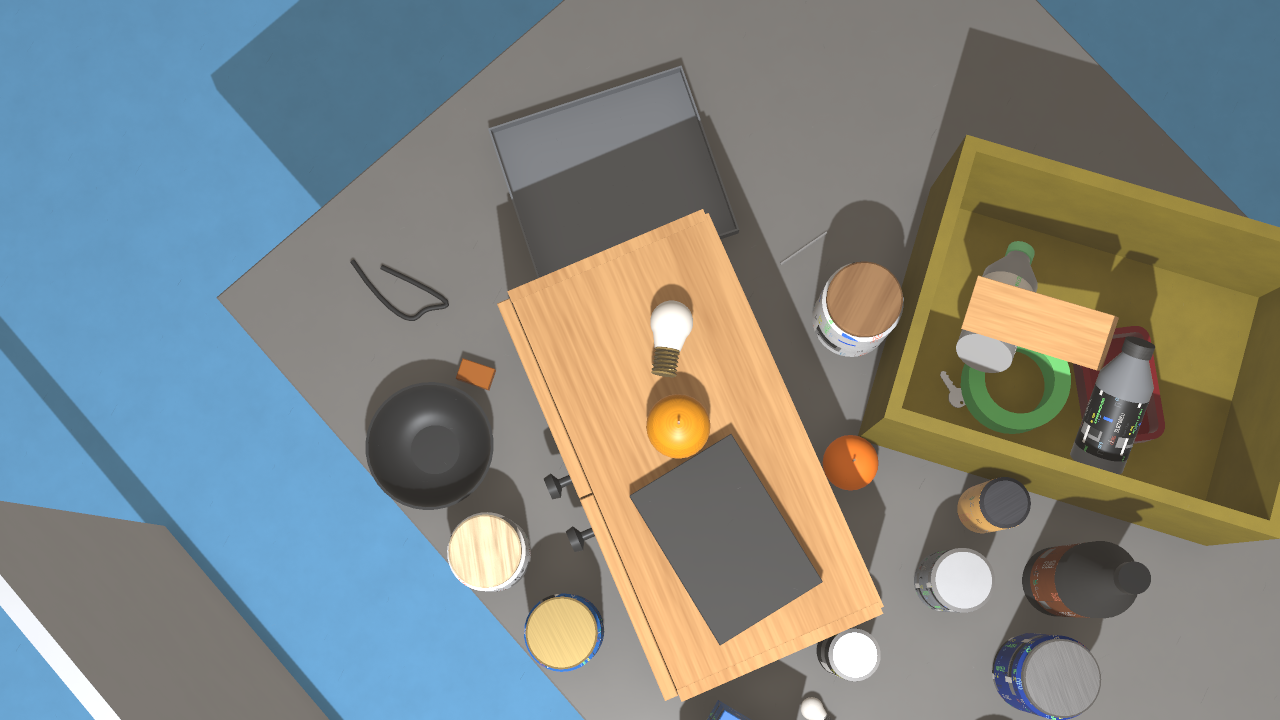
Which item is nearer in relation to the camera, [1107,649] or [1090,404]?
[1090,404]

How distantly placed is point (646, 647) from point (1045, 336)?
1.641 feet

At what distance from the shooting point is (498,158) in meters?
1.891

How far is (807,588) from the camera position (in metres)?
1.617

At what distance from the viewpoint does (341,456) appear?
2.615 m

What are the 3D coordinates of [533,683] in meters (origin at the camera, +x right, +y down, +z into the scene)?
(-0.163, 0.496, 2.563)

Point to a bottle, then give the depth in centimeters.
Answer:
[1116,408], 165.8 centimeters

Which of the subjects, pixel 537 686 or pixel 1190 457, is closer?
pixel 1190 457

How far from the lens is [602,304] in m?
1.679

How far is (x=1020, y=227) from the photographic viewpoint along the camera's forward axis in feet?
6.206

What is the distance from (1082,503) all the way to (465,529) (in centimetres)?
66.6

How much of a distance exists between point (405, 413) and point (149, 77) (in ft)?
3.708

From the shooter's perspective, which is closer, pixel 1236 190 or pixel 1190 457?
pixel 1190 457

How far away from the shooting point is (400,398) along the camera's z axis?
6.018 ft

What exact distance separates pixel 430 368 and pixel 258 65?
1035 mm

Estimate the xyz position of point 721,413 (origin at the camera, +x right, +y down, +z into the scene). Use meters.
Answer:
(0.081, 0.053, 1.663)

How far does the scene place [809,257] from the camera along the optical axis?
1.891 metres

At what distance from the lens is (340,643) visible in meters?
2.574
